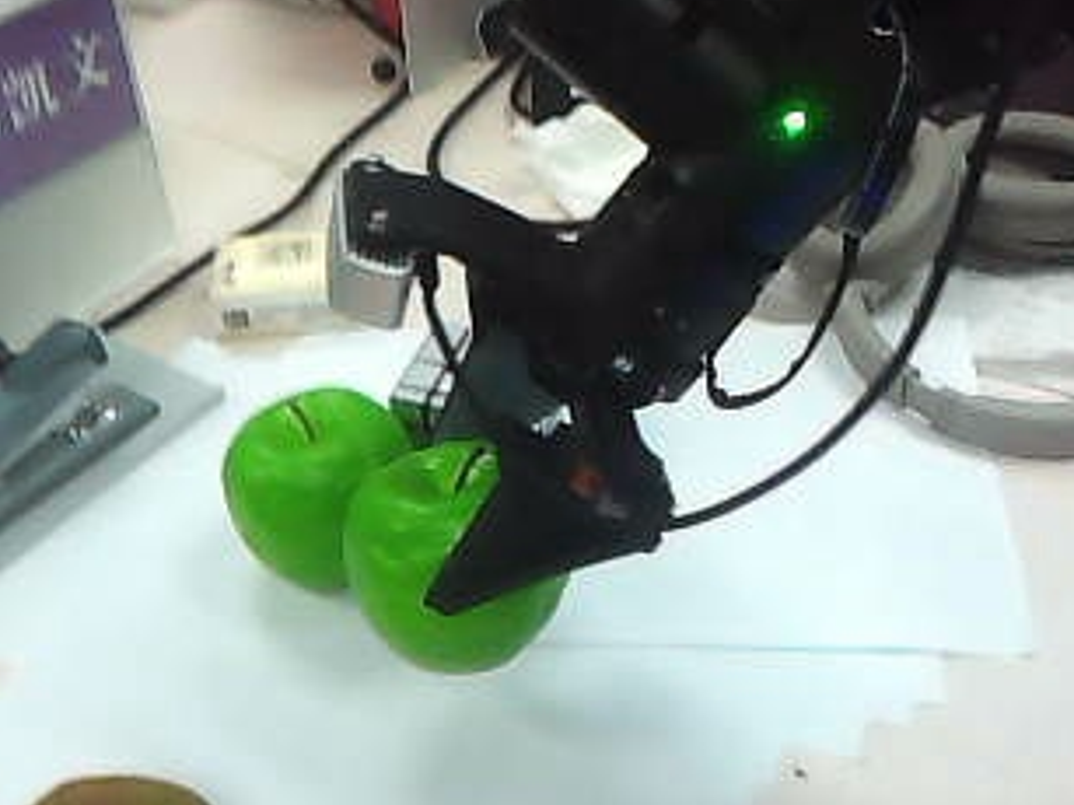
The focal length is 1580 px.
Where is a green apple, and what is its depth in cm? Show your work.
Pixel: (316, 442)
Edges: (264, 563), (343, 391)
Span in pixels = √((343 − 264)² + (563 − 391)²) = 189 px
Physical span ≈ 7.7 cm
Depth = focal length × physical span ÷ span in pixels = 1580 × 7.7 ÷ 189 = 64.4 cm
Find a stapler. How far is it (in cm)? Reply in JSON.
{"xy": [50, 414], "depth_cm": 71.1}
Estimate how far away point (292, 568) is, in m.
0.638
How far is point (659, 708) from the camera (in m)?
0.604
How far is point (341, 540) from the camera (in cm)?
62.4
